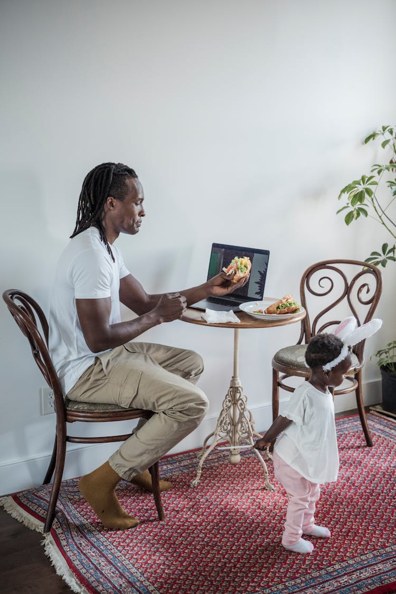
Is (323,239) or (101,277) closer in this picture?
(101,277)

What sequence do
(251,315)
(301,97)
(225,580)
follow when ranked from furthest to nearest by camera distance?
(301,97) > (251,315) > (225,580)

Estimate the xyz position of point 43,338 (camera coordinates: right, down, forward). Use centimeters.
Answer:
(-67, 18, 246)

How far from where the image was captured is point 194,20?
8.57 ft

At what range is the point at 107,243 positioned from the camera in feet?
7.17

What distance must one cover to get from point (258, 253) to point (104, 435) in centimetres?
111

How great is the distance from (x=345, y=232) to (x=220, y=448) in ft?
5.01

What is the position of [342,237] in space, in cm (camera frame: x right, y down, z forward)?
(85, -35, 331)

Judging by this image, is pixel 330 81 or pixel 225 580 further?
pixel 330 81

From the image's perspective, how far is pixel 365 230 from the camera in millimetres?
3395

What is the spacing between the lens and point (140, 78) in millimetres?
2518

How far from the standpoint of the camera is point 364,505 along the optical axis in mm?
2311

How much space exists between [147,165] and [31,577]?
5.67 feet

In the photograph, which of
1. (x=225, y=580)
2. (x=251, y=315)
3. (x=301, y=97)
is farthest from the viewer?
(x=301, y=97)

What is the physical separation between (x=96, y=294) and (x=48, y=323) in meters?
0.56

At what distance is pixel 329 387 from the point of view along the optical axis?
229cm

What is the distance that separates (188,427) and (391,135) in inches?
86.5

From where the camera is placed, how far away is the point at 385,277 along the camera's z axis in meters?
3.53

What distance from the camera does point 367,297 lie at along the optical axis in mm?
3447

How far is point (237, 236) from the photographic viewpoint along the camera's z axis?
2908mm

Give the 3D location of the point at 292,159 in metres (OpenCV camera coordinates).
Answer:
(0.50, -0.73, 3.02)

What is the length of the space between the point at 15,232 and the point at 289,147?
4.94 ft

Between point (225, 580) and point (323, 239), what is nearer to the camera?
point (225, 580)
